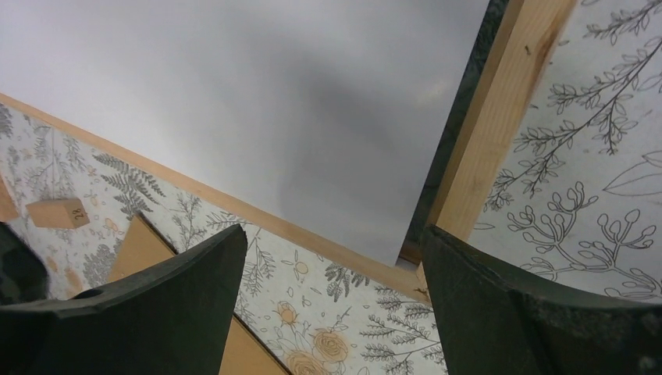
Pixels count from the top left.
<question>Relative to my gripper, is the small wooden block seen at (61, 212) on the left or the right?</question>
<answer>The lateral correction needed for the small wooden block seen at (61, 212) is to the left.</answer>
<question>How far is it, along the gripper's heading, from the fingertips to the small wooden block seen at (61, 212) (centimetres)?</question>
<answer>Looking down the gripper's axis, the fingertips are behind the small wooden block seen at (61, 212) by 10.3 centimetres.</answer>
